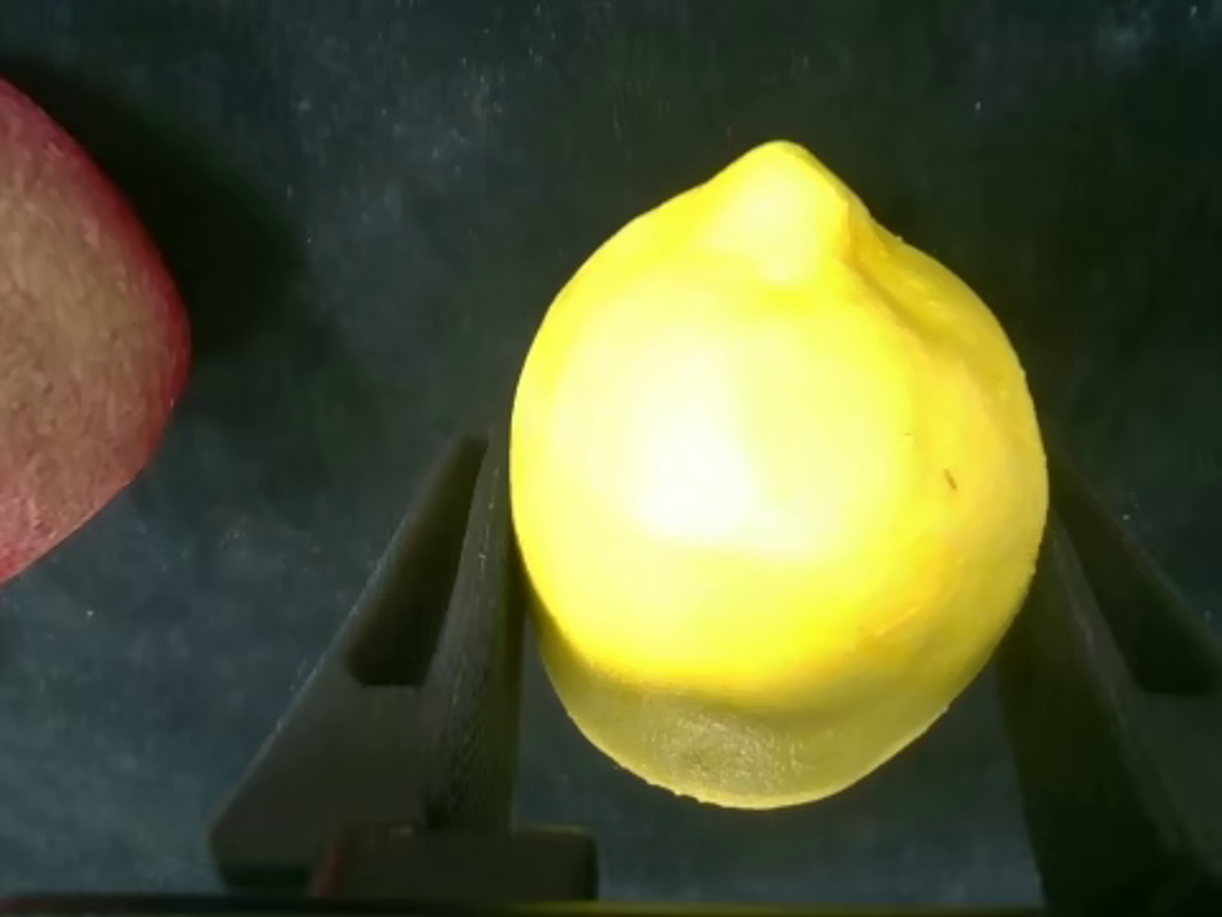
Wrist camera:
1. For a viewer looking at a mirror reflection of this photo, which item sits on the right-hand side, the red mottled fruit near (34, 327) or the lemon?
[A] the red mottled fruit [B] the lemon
A
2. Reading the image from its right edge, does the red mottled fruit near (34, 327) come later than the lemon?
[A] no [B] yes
B
